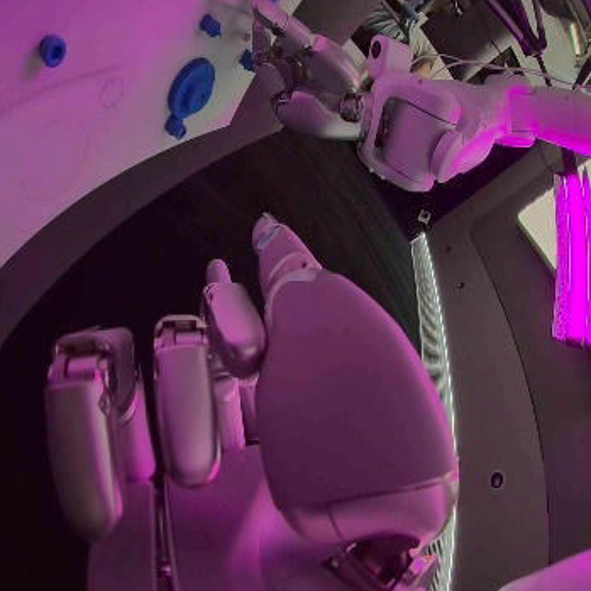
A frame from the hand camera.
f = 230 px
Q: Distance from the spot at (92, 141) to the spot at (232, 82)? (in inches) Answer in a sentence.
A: distance from the spot at (232, 82) to the spot at (92, 141) is roughly 8.4 in
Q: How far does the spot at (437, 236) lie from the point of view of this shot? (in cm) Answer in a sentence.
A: The camera is separated from the spot at (437, 236) by 235.1 cm.
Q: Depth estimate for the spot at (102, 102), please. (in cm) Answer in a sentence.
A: From where the picture was taken, the spot at (102, 102) is about 11.6 cm away.
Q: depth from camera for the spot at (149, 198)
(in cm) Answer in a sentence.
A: The distance between the lens and the spot at (149, 198) is 31.1 cm.
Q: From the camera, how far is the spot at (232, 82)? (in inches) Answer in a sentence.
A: The range from the camera to the spot at (232, 82) is 10.6 in.
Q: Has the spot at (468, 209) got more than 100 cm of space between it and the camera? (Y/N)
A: Y
